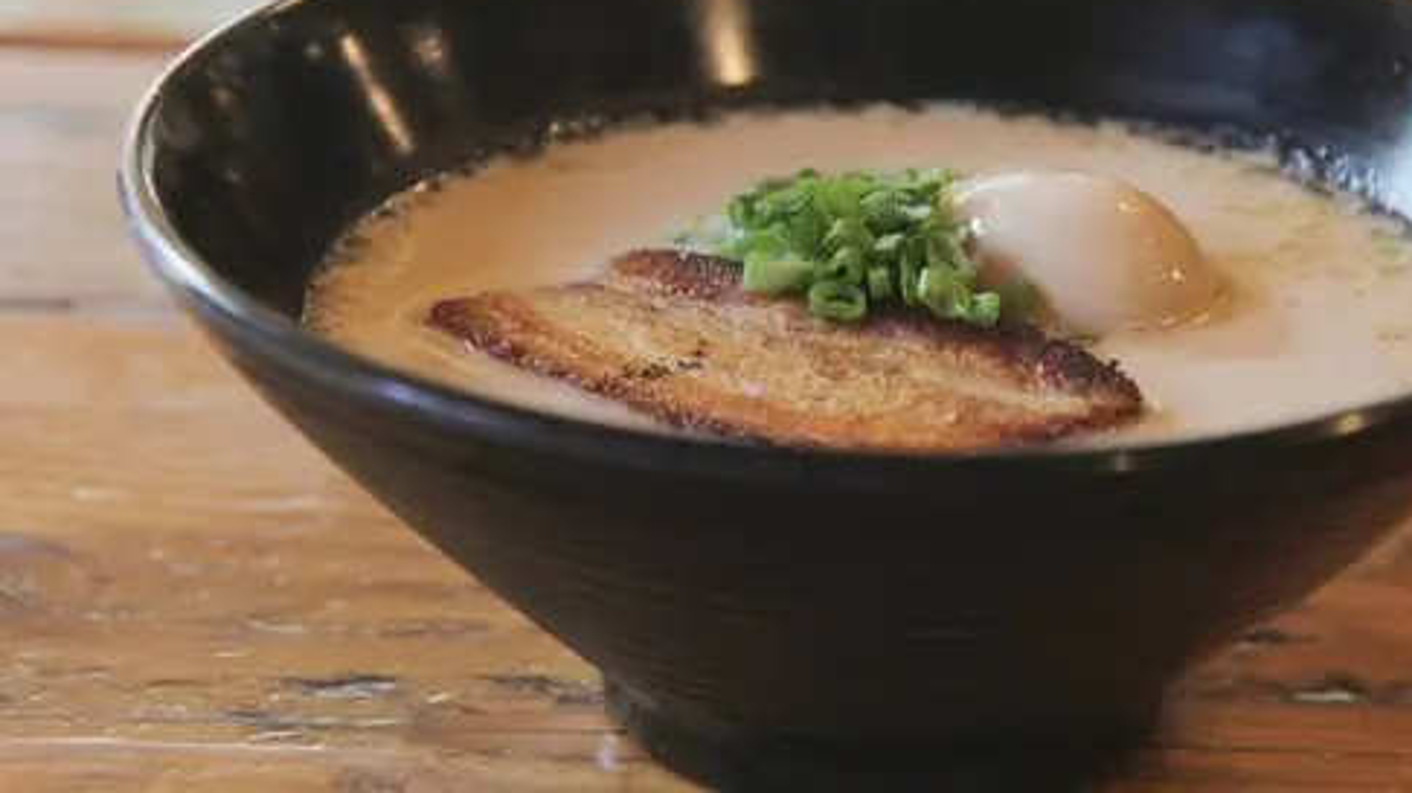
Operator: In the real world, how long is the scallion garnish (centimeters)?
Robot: 4.8 cm
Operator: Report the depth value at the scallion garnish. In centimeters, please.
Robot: 58.0 cm
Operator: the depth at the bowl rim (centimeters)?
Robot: 45.6 cm
